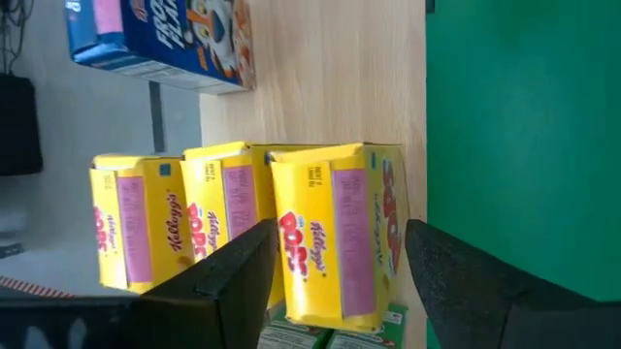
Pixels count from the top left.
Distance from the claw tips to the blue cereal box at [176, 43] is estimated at 15.4 centimeters.
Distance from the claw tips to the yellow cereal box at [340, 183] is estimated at 1.8 centimeters.
